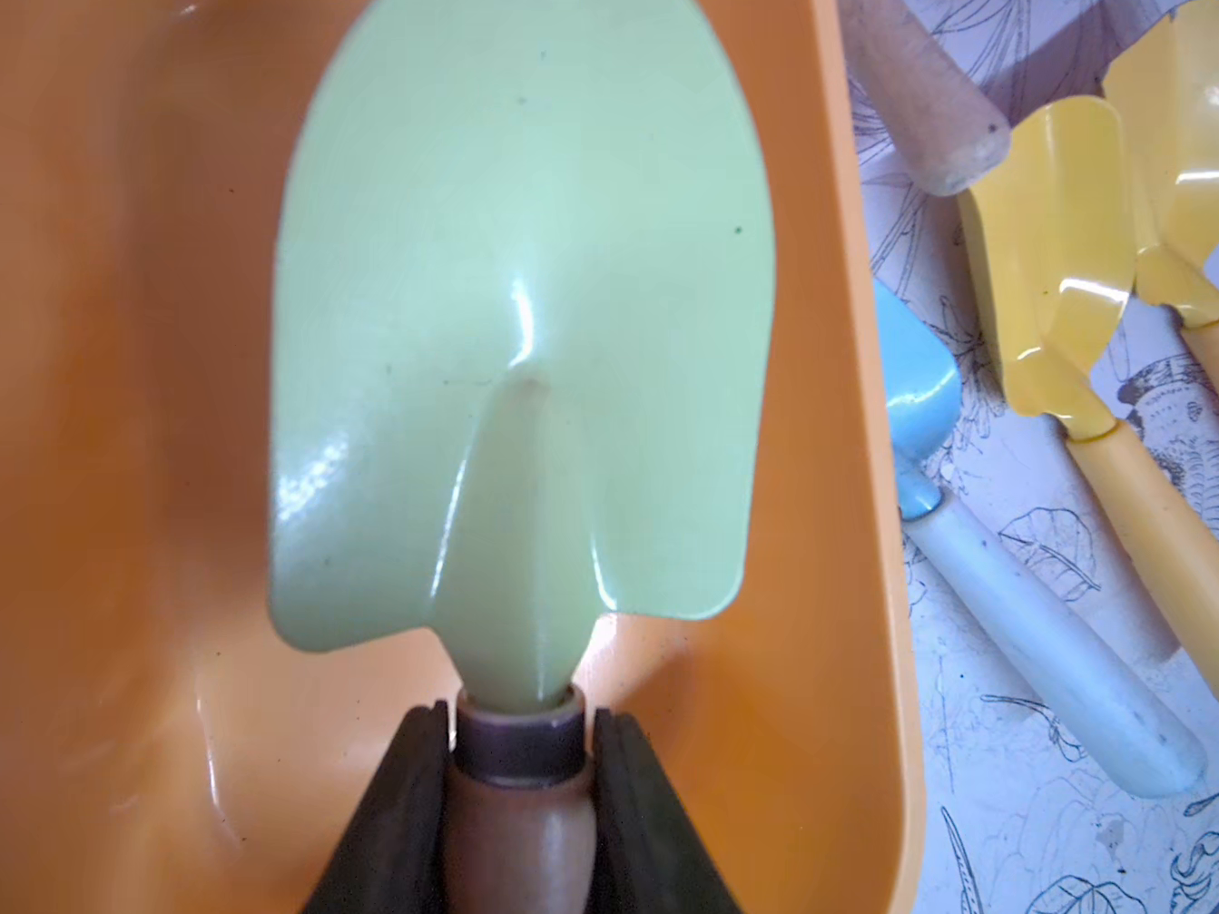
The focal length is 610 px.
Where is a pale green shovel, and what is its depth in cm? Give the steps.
Location: (521, 242)
Edges: (275, 273), (771, 328)
Span in pixels = sqrt((771 - 275)^2 + (328 - 273)^2) = 499 px
True span ≈ 6.2 cm
Depth = focal length * true span / span in pixels = 610 * 6.2 / 499 = 7.6 cm
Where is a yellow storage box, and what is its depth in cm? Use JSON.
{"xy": [10, 338], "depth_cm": 11.0}
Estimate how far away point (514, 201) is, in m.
0.073
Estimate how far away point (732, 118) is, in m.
0.077
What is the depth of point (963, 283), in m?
0.206
